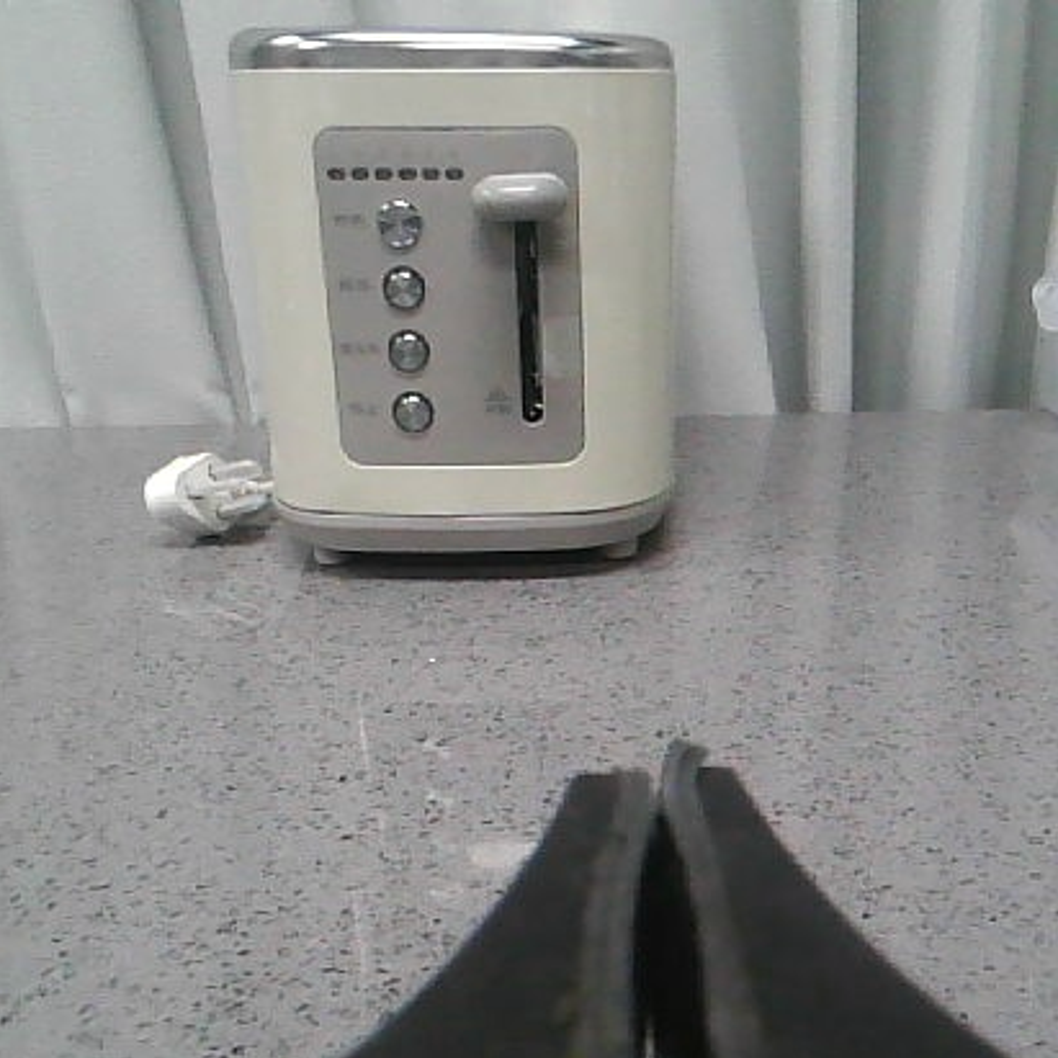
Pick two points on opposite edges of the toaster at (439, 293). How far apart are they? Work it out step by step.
Real size ≈ 13.8 cm
Opposite edges: (259, 298), (671, 287)
Size in pixels = √((671 - 259)² + (298 - 287)²) = 412 px
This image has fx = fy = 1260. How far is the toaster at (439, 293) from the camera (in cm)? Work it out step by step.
Depth = focal length × real size / size in pixels = 1260 × 13.8 / 412 = 42.2 cm
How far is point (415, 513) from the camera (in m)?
0.438
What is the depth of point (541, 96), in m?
0.394
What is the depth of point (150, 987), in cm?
24.9
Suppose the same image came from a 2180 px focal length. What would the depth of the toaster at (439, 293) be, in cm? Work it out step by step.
Depth = focal length × real size / size in pixels = 2180 × 13.8 / 412 = 73.0 cm
